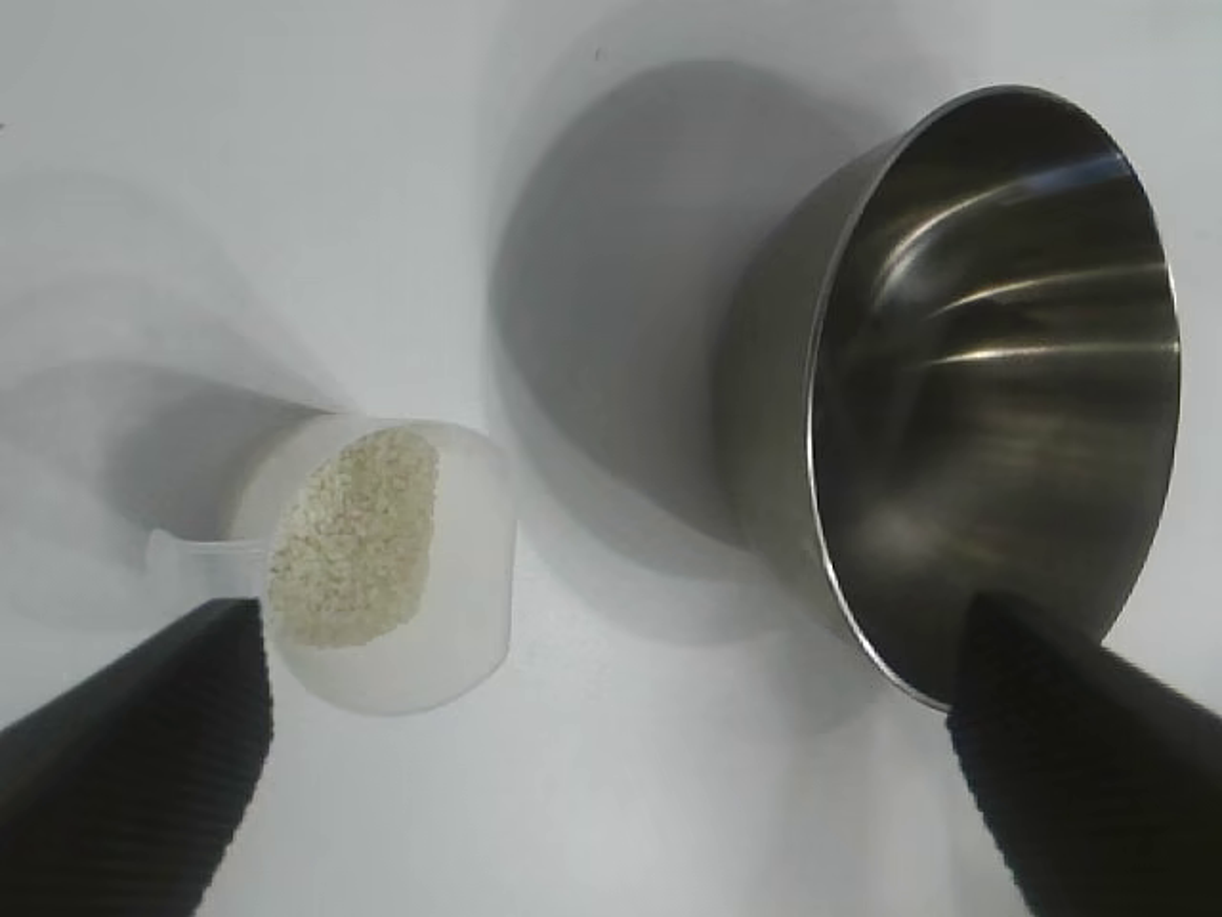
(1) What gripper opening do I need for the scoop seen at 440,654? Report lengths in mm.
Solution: Around 103 mm
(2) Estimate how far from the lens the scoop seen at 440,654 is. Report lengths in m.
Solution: Around 0.280 m
